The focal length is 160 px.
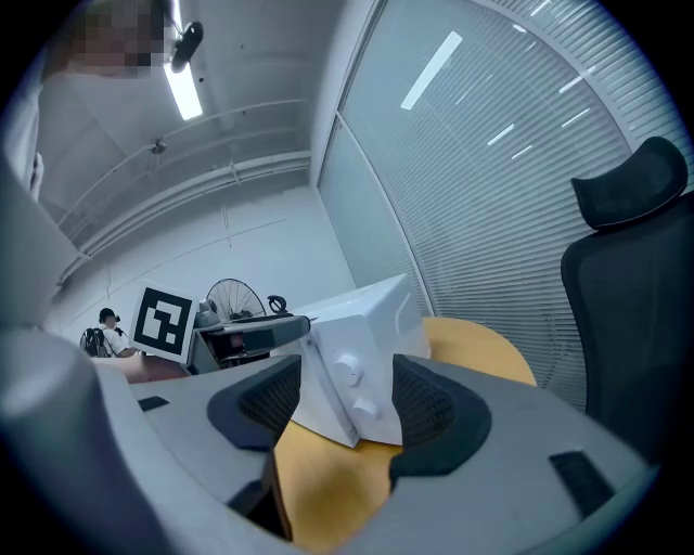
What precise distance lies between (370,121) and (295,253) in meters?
1.665

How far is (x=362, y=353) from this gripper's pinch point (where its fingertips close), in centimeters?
9.7

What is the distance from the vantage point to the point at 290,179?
232.3 centimetres

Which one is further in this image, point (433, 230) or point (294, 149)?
point (294, 149)

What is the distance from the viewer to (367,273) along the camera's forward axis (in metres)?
1.618

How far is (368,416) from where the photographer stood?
0.182m

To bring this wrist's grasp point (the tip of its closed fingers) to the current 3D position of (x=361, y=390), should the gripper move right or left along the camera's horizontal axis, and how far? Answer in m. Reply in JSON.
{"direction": "right", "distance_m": 0.032}

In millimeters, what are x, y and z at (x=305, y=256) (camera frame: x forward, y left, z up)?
(2116, 498, 207)

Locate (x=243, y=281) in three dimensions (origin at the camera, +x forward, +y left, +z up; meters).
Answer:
(1.890, 1.261, -0.117)

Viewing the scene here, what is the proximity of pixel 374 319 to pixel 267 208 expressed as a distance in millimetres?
2454

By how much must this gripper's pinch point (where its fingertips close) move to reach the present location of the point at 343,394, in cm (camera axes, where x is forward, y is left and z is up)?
(10.3, -0.7, -12.8)

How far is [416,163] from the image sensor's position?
0.699 meters

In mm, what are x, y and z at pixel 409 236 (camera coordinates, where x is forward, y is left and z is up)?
(945, -402, 215)

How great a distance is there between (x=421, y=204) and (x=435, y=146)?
294 mm

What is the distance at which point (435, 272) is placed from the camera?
846mm

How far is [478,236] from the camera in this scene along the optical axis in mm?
561

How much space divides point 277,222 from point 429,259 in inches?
78.66

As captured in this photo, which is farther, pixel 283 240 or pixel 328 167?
pixel 283 240

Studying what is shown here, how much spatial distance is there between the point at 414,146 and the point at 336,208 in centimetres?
118.7

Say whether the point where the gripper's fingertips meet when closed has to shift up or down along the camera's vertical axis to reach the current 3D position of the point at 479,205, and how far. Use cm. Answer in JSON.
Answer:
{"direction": "up", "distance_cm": 31.7}

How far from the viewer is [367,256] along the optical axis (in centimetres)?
150.7

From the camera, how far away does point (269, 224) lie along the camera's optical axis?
6.913ft

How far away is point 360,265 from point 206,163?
265.9 centimetres

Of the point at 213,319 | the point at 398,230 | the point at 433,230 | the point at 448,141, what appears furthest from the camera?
the point at 398,230

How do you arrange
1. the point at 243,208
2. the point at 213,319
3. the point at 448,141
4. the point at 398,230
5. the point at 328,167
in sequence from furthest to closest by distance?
the point at 243,208, the point at 328,167, the point at 398,230, the point at 448,141, the point at 213,319

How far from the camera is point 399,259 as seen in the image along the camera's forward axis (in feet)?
3.591

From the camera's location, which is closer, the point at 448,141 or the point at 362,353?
the point at 362,353
